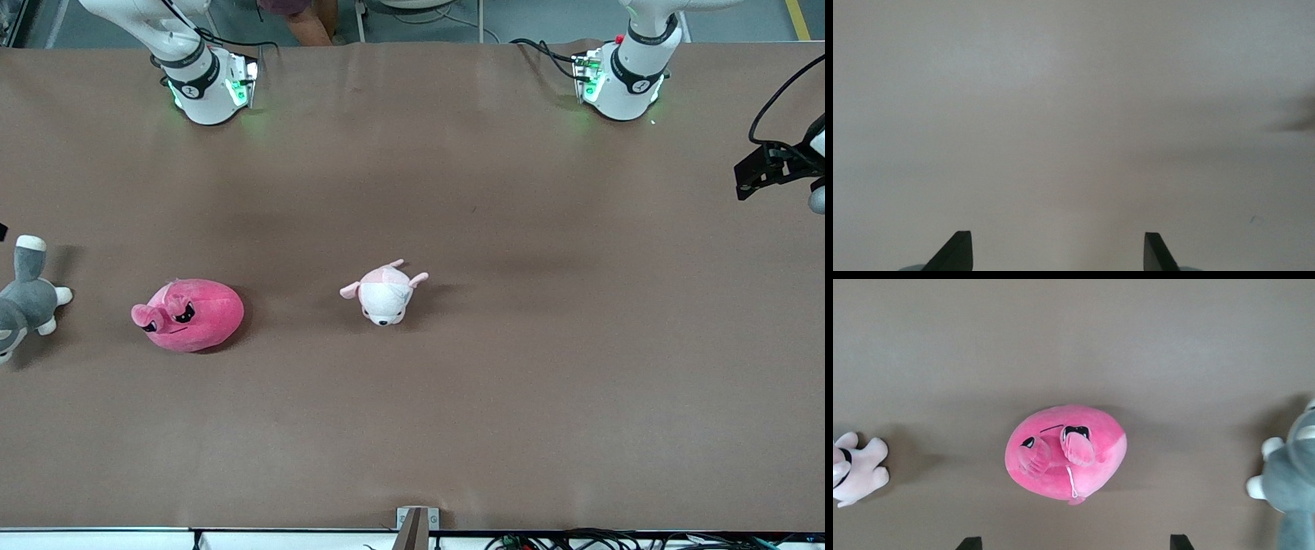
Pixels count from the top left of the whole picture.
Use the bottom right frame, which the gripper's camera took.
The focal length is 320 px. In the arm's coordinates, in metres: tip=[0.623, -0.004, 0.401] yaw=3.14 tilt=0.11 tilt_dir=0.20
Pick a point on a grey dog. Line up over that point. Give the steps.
Grey dog: at (1309, 483)
Going straight down, the gripper lands at: (1109, 440)
Gap right in the picture ≈ 0.284 m
Gap up in the picture ≈ -0.066 m
Picture right, in the arm's axes = (cos(yaw), sin(yaw)) = (cos(3.14), sin(3.14)) = (-1.000, 0.002)
Picture up, in the arm's axes = (-sin(yaw), cos(yaw)) = (-0.002, -1.000)
Move = gap right × picture right + gap up × picture up = 0.284 × (-1.000, 0.002) + (-0.066) × (-0.002, -1.000) = (-0.284, 0.067) m
Goal = tip + move = (0.623, -0.004) + (-0.284, 0.067) = (0.339, 0.063) m
Length of the move = √((-0.284)² + 0.067²) = 0.292 m
Lined up already (within 0.02 m)? 0.292 ≥ 0.02, so no
